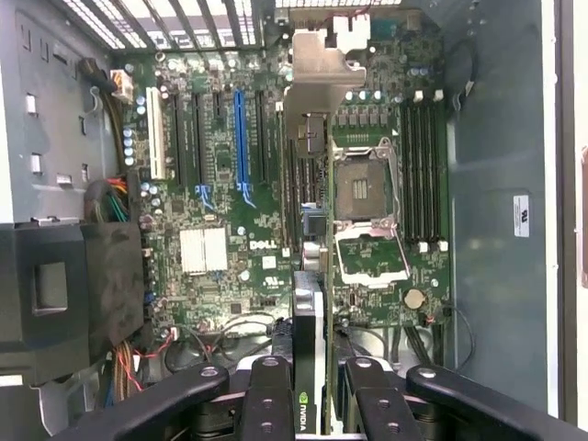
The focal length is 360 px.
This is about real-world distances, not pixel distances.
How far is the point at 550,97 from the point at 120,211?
13.37 inches

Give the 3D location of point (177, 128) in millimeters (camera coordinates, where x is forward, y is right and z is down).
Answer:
(352, -113, -94)

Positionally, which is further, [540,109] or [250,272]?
[250,272]

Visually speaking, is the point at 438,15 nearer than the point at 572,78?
No

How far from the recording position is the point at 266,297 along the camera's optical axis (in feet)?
1.201

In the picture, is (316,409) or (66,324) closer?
(316,409)

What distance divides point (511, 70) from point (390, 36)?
140mm

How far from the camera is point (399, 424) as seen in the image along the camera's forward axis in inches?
2.92

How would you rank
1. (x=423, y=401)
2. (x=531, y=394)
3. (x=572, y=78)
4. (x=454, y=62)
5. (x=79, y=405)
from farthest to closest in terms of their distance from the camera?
(x=454, y=62) > (x=79, y=405) > (x=531, y=394) > (x=572, y=78) > (x=423, y=401)

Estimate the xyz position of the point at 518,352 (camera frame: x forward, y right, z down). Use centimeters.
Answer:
(26.1, 16.5, 9.3)

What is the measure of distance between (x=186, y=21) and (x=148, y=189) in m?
0.155

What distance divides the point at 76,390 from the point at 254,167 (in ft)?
0.780

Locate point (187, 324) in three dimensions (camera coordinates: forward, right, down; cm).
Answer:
(36.5, -10.7, 10.1)

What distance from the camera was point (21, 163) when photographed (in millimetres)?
222

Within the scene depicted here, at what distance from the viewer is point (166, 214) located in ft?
1.175

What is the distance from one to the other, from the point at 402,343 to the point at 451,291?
0.252 ft

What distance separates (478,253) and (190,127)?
29.5 cm

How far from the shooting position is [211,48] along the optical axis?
0.348 meters

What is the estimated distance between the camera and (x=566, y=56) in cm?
21.8

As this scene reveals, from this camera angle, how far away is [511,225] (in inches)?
10.69

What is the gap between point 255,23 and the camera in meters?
0.307

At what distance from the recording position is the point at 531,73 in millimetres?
233

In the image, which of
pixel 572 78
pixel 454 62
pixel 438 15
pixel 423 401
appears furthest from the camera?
pixel 454 62
